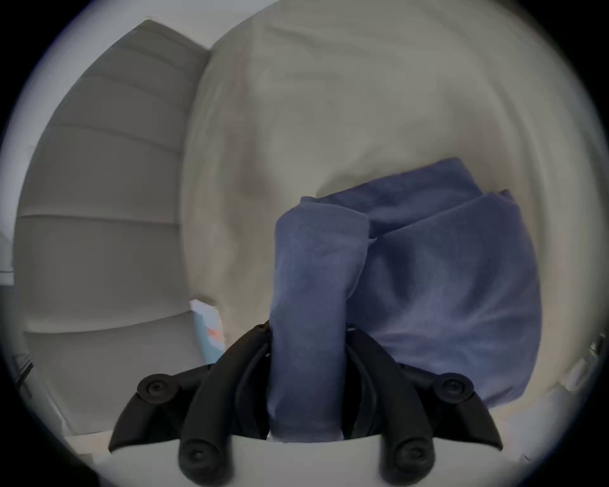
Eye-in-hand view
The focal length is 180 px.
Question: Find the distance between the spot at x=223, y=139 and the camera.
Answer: 22.4 cm

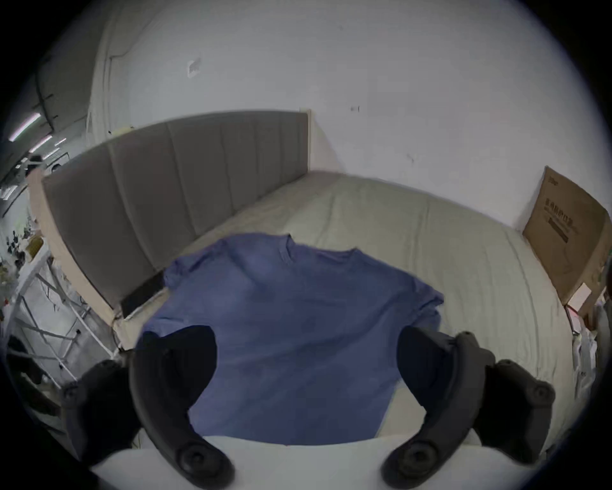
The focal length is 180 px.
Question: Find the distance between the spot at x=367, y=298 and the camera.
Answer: 31.5 cm

